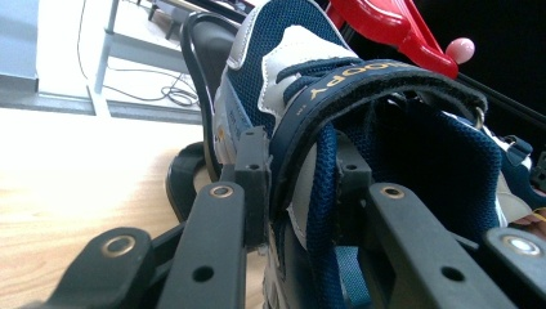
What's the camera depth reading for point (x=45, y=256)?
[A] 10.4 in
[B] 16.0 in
[A] 10.4 in
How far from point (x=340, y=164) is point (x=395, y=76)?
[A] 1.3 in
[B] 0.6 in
[A] 1.3 in
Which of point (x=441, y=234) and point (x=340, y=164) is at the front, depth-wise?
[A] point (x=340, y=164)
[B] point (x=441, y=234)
[B] point (x=441, y=234)
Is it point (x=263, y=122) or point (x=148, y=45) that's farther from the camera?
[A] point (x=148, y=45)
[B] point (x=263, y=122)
[A] point (x=148, y=45)
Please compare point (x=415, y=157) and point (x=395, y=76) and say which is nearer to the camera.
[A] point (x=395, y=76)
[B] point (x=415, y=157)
[A] point (x=395, y=76)
